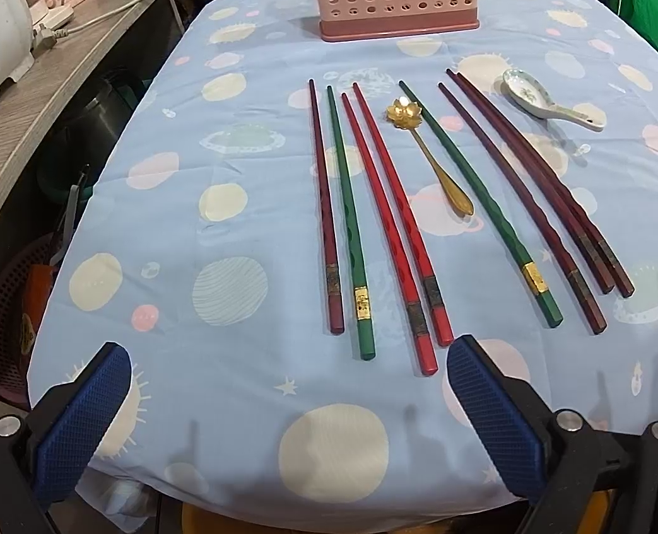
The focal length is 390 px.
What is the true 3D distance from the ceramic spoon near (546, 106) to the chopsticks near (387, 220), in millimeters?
About 189 mm.

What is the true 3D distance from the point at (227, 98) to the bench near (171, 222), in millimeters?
About 148 mm.

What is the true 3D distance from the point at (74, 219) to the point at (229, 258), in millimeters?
About 408 mm.

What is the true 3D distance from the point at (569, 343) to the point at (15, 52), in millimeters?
About 601 mm.

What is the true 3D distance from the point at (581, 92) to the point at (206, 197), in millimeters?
About 353 mm.

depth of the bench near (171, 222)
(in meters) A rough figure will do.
0.26 m.

